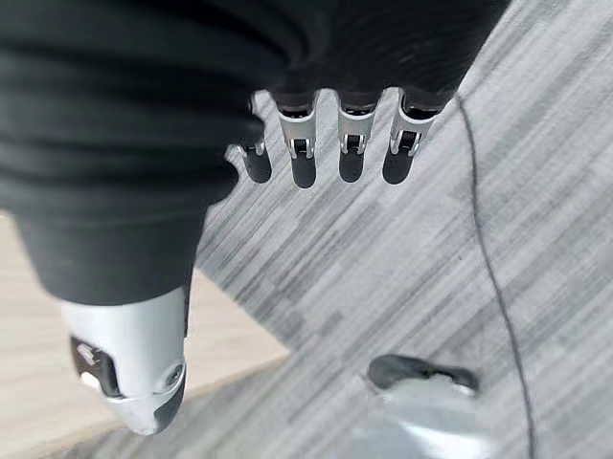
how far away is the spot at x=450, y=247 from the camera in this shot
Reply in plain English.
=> The spot at x=450, y=247 is at a depth of 0.564 m.
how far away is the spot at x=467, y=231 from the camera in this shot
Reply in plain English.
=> The spot at x=467, y=231 is at a depth of 0.555 m.
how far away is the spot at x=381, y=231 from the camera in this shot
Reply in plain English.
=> The spot at x=381, y=231 is at a depth of 0.619 m.
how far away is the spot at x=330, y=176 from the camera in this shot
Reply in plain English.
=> The spot at x=330, y=176 is at a depth of 0.683 m.
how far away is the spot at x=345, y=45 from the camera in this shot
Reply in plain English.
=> The spot at x=345, y=45 is at a depth of 0.065 m.
